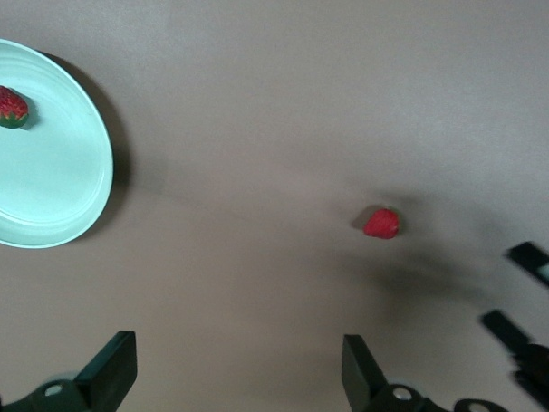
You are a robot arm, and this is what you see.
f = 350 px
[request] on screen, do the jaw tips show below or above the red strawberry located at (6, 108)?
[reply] below
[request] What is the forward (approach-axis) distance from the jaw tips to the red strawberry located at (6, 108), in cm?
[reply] 16.3 centimeters
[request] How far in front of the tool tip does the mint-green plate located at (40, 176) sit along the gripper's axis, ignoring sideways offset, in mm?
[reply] 206 millimeters
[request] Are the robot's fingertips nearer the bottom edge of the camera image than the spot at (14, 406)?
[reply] no
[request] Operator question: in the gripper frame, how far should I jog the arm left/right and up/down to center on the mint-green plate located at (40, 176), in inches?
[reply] 8.7 inches left and 3.6 inches up
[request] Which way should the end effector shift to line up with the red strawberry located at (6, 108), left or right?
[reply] left
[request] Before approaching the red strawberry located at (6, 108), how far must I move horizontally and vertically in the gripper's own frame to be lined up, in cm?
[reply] 22.0 centimeters left and 15.1 centimeters up
